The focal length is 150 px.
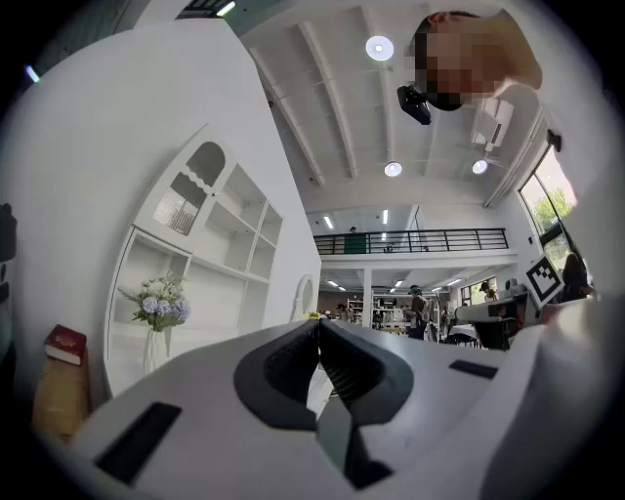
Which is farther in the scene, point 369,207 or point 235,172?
point 369,207

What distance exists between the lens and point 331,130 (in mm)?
3984

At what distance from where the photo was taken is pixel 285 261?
1816mm

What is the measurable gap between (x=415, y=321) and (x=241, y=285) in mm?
2701

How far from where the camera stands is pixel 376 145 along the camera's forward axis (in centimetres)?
420.4

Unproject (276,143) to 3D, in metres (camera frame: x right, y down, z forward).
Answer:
(-0.491, -1.366, 1.627)

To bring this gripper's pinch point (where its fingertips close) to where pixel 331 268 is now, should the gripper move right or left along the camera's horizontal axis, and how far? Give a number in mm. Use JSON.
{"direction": "right", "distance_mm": 538}

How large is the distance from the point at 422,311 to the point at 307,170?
5.653 m

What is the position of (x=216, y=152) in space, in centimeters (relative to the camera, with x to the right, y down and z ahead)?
(-54.4, -53.1, 63.7)

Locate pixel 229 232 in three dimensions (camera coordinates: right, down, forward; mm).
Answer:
(-662, -125, 1051)

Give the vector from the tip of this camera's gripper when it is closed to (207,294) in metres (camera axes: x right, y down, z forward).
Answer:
(-0.759, 0.266, 0.763)

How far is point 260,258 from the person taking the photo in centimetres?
127.3

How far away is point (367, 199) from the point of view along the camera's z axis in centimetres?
523.2

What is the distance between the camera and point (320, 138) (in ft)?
13.976

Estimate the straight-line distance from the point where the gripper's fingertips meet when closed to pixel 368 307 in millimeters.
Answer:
4462

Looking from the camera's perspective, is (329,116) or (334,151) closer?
(329,116)

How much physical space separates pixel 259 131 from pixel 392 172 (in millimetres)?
3878

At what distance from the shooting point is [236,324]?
3.589 feet

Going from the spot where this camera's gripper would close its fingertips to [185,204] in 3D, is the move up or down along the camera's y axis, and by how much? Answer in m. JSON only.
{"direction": "up", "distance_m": 0.252}

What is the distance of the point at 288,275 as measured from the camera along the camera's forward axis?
6.172ft

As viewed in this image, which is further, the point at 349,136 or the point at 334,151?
the point at 334,151

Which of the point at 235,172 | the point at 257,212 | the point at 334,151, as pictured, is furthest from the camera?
the point at 334,151

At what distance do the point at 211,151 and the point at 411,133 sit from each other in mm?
5574

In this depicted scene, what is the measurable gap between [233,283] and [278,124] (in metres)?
4.933

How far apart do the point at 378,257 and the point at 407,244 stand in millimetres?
1338

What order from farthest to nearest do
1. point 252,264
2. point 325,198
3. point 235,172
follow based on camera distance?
point 325,198 > point 252,264 > point 235,172

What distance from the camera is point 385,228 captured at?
6.725 m
